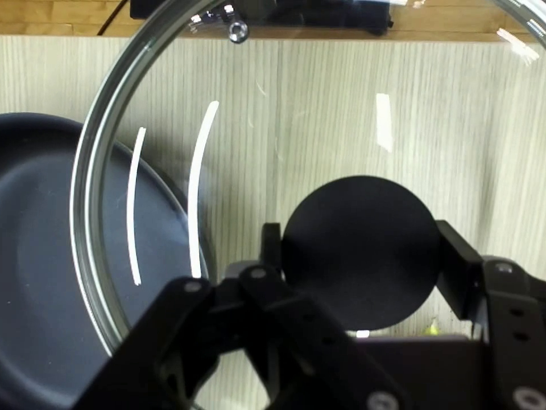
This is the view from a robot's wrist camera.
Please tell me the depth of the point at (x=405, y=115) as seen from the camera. 31.4 cm.
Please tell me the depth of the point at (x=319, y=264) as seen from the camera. 14.8 cm.
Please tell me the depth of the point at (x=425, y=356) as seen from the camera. 8.9 cm.
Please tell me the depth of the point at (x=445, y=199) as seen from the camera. 31.6 cm.
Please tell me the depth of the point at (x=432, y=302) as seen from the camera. 32.6 cm.
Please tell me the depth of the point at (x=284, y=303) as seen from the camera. 10.0 cm.
